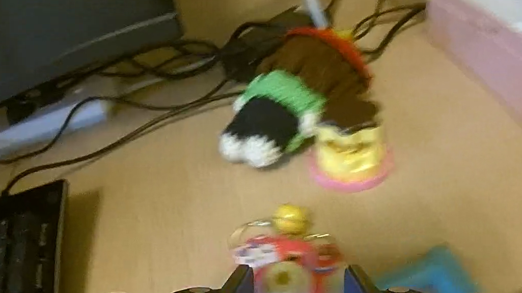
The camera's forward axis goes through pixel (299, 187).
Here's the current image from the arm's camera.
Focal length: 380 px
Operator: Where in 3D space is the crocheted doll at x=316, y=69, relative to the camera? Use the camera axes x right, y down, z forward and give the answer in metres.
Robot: 0.014, -0.081, 0.256
